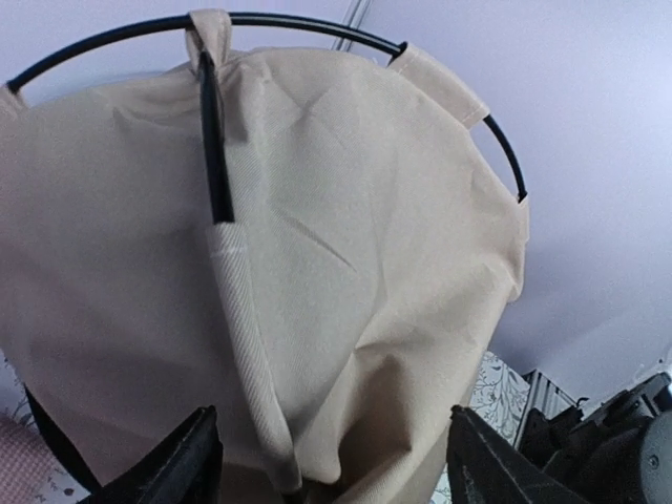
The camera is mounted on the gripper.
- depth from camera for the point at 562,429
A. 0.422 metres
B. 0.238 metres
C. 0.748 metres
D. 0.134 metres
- A.
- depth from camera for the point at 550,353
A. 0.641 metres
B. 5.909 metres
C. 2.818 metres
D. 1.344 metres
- A.
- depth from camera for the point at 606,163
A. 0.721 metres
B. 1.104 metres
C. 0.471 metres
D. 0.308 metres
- C.
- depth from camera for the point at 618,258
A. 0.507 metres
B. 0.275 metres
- A.
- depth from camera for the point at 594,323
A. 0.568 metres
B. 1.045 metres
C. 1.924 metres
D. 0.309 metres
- A.
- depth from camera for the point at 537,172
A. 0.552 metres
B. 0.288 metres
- A.
